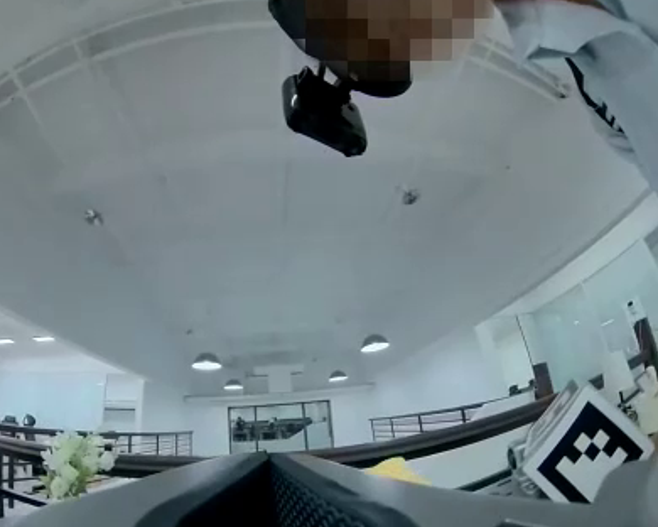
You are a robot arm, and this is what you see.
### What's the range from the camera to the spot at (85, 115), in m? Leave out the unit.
1.560

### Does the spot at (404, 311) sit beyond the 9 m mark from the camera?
No

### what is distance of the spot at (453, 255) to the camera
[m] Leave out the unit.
4.120

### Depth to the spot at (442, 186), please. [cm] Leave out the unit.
315.4

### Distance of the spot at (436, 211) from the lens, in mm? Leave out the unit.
3445

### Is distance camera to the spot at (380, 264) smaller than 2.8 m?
No

